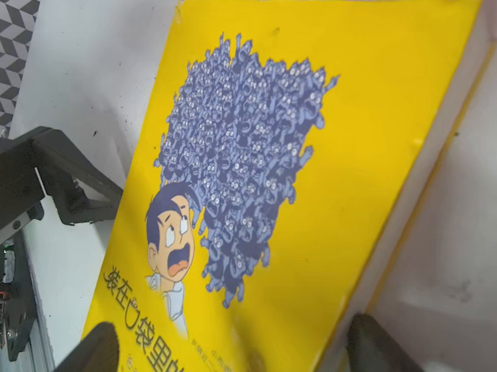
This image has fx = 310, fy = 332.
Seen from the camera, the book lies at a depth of ten centimetres.
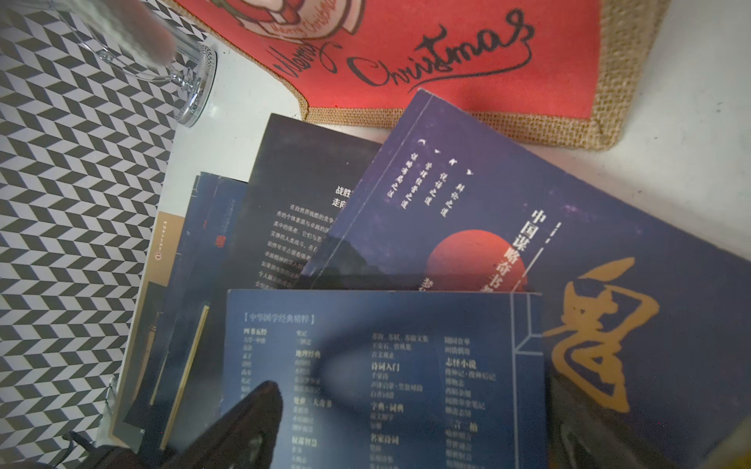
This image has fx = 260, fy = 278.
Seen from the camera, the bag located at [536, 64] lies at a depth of eleven centimetres.
